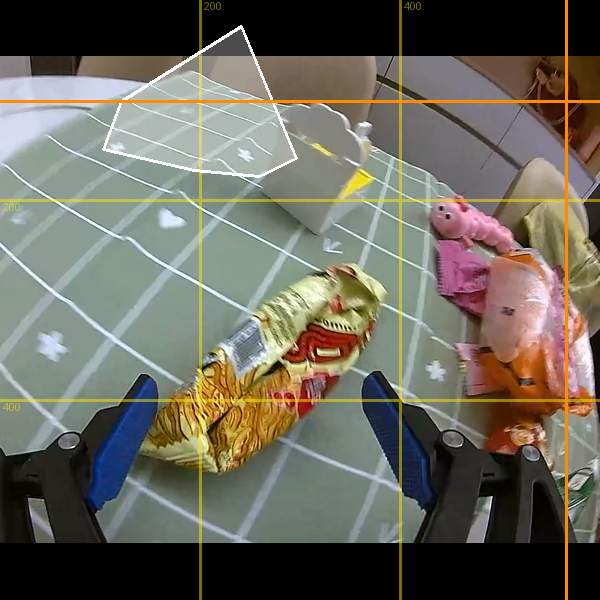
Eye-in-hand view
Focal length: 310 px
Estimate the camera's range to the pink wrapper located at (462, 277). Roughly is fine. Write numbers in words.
twenty-two centimetres

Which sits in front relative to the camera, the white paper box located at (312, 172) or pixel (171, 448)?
pixel (171, 448)

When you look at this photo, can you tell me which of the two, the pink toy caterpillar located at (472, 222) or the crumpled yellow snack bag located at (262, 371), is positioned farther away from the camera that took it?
the pink toy caterpillar

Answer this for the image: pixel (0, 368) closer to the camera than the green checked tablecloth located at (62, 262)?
yep

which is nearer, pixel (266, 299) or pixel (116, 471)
pixel (116, 471)

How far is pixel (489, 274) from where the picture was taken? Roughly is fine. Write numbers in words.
twenty centimetres

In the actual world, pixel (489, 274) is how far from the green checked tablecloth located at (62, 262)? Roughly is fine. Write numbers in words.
twenty-nine centimetres

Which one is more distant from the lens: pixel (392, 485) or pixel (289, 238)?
pixel (289, 238)

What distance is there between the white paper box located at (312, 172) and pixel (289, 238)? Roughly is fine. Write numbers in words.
four centimetres

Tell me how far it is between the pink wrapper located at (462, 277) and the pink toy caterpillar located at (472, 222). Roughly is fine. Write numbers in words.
eight centimetres

